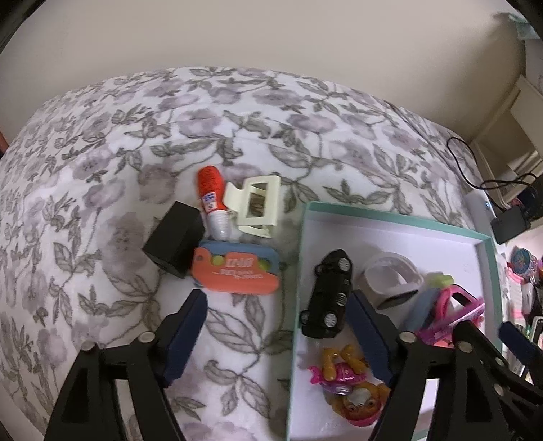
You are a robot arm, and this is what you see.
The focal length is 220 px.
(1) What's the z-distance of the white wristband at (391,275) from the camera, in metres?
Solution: 0.191 m
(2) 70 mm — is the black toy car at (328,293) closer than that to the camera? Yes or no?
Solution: no
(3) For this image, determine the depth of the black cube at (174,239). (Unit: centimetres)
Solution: 15.4 cm
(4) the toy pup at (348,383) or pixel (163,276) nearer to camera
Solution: the toy pup at (348,383)
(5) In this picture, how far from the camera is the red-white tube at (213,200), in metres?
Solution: 0.194 m
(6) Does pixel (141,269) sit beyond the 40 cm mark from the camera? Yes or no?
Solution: no
